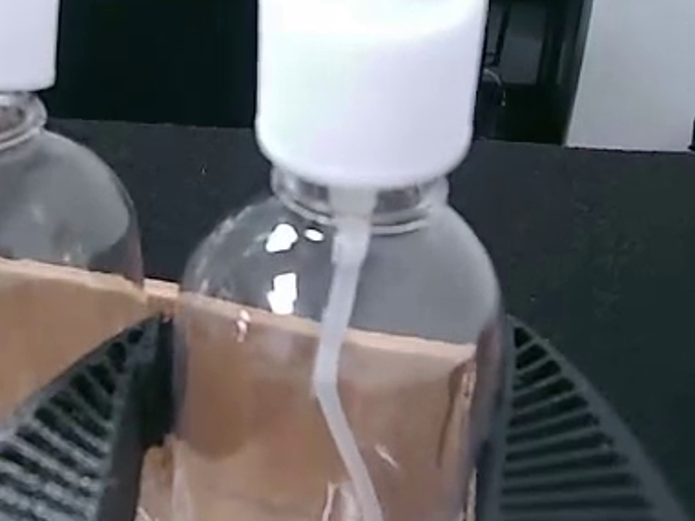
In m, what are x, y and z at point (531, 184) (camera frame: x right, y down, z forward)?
(0.060, -0.025, 0.279)

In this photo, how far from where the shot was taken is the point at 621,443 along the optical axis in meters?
0.10

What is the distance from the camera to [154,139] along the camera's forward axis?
30.1 centimetres

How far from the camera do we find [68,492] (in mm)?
92

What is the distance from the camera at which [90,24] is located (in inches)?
20.36

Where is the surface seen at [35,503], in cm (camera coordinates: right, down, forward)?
(-3.4, 2.7, 9.0)

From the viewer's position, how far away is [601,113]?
5.280 feet

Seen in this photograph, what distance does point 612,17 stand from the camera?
5.002 feet

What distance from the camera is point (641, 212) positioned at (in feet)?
0.88

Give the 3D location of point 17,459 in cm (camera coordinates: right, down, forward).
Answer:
(-3.8, 2.3, 9.5)

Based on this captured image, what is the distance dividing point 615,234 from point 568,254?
0.060 feet

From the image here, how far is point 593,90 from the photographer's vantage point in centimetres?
159.9

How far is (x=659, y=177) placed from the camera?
282 mm
